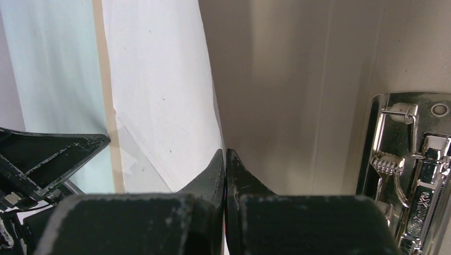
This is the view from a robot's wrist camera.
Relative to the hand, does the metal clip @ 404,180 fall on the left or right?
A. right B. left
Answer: A
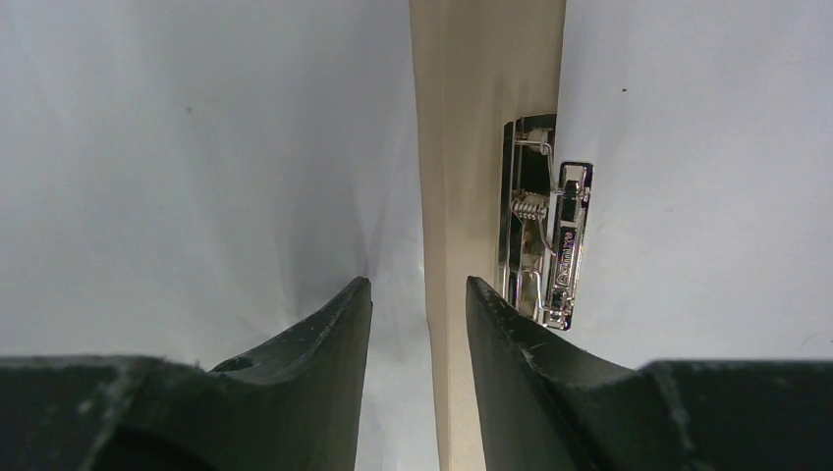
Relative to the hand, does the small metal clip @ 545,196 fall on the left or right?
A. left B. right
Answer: B
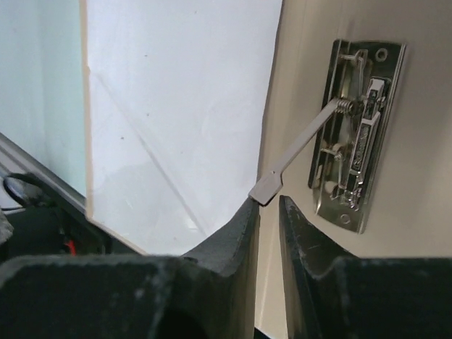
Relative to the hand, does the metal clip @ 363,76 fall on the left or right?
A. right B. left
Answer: A
